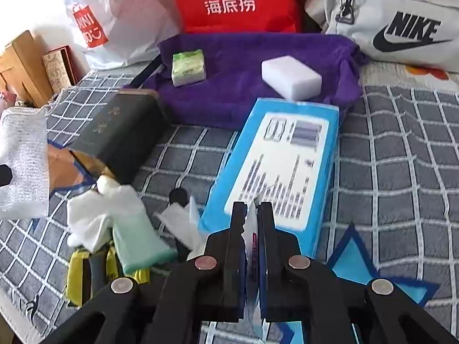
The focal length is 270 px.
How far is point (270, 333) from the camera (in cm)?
17.4
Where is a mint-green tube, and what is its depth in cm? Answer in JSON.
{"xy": [140, 237], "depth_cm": 21.7}
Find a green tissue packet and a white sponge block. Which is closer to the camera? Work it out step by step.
Green tissue packet: at (189, 68), depth ≈ 40.7 cm
White sponge block: at (292, 79), depth ≈ 33.7 cm
Depths: 33.7 < 40.7
Answer: white sponge block
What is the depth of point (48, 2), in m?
0.61
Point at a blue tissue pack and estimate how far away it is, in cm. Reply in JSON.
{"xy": [281, 168], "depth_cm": 21.8}
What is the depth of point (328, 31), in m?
0.42
